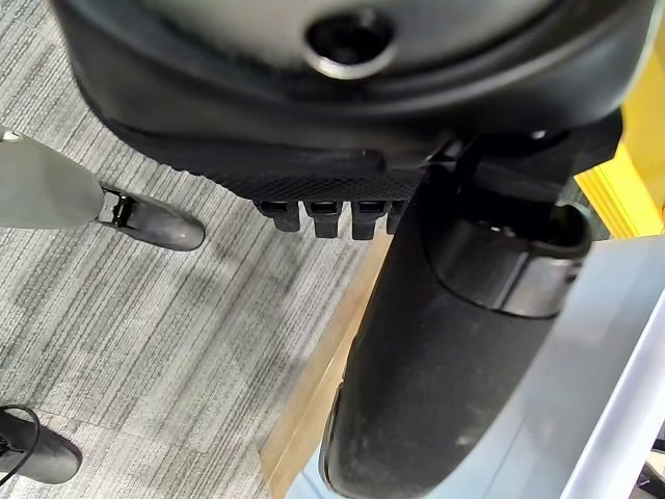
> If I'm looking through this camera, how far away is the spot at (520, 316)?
Roughly 0.065m.
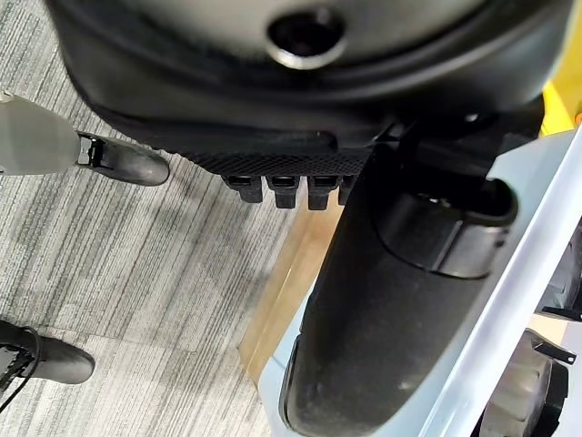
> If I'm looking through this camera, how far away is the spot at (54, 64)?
Roughly 0.446m.
